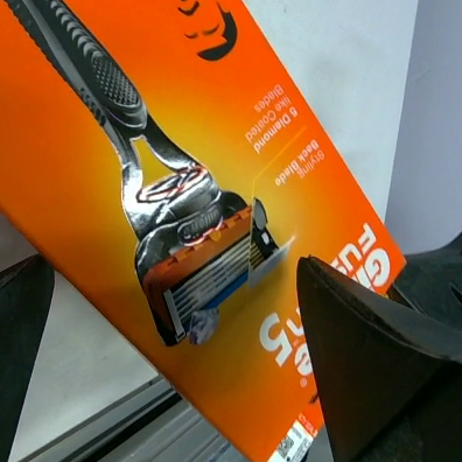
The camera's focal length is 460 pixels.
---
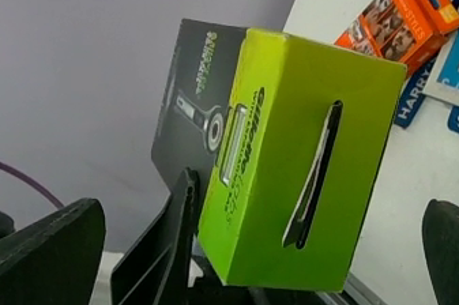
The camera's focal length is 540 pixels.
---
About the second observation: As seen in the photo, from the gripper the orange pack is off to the right.
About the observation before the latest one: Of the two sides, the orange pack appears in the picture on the left.
